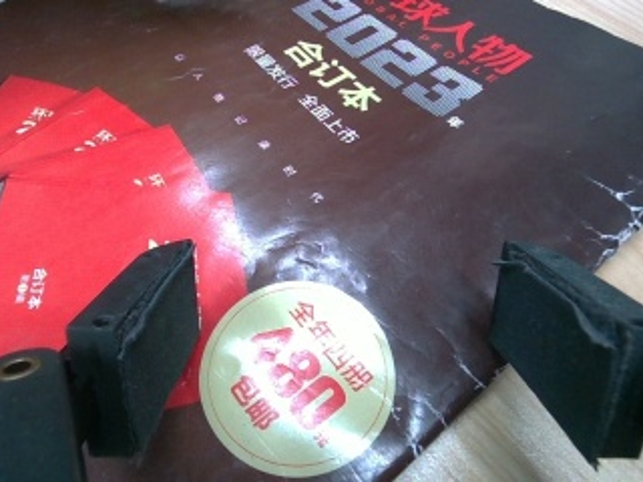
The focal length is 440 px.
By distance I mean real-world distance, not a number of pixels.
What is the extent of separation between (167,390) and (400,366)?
5.1 cm

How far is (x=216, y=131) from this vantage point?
135 mm

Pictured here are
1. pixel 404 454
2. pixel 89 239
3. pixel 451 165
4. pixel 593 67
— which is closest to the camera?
pixel 404 454

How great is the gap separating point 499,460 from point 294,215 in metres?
0.075

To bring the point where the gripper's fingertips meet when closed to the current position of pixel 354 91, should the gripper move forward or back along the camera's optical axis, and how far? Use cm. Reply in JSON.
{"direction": "forward", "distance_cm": 3.3}

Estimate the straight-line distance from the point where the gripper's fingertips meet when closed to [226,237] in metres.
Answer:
0.032

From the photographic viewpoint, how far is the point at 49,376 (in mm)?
56

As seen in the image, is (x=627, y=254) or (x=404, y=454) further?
(x=627, y=254)

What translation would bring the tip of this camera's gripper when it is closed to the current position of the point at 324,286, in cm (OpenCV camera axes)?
(-0.5, 0.5, -0.4)

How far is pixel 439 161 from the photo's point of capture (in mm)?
131

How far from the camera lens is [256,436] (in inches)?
3.52

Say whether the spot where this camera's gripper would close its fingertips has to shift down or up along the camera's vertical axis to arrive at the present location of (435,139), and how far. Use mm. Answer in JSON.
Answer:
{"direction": "up", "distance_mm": 38}

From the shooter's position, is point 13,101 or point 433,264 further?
point 13,101

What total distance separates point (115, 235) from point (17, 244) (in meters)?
0.024

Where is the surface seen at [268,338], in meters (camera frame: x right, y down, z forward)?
(-0.012, 0.023, 0.101)

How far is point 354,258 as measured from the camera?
11.3cm

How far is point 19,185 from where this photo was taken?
120 millimetres

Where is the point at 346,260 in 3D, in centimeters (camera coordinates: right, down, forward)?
(0.6, 0.5, 11.3)

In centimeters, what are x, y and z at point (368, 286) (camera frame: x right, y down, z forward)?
(1.2, 1.1, 10.9)

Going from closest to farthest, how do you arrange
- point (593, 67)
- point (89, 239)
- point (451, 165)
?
point (89, 239)
point (451, 165)
point (593, 67)

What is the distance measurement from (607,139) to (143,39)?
16.1 cm

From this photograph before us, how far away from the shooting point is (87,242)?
0.360 ft

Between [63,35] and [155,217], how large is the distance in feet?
0.323

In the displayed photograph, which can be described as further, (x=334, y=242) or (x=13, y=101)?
(x=13, y=101)

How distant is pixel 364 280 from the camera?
0.110 meters

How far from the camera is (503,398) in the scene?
101 mm

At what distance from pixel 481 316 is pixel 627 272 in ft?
0.160
